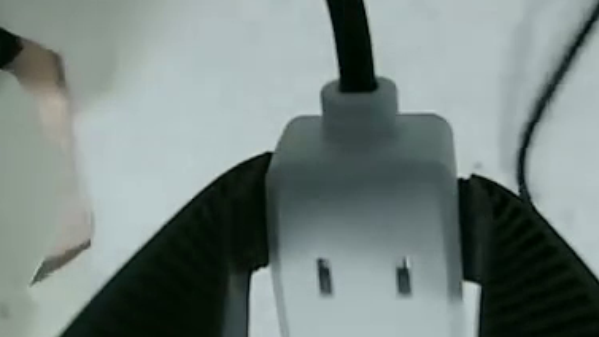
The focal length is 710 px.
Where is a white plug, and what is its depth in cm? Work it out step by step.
Location: (361, 175)
Edge pixels: (273, 250), (458, 240)
Apparent span = sqrt((458 - 273)^2 + (250 - 240)^2) = 185 px
Physical span ≈ 3.1 cm
Distance from the camera = focal length * physical span / apparent span = 710 * 3.1 / 185 = 11.9 cm
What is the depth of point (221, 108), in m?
0.22
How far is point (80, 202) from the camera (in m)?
0.23
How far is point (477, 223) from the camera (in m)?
0.12
